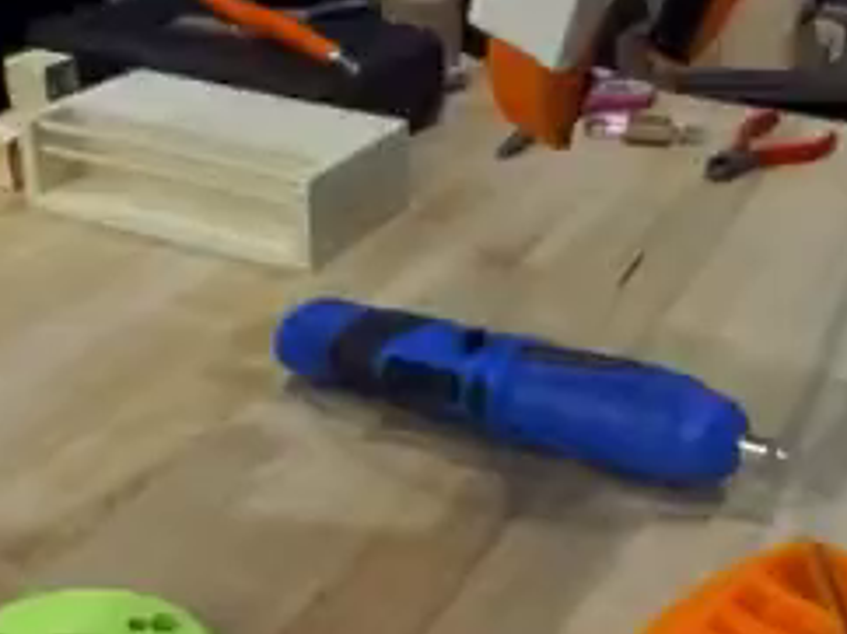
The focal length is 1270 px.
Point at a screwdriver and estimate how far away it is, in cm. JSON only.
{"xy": [617, 415], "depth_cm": 49.5}
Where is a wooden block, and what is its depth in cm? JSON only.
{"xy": [260, 176], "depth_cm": 66.5}
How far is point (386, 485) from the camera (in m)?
0.507
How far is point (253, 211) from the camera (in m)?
0.677
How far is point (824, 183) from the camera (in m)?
0.828
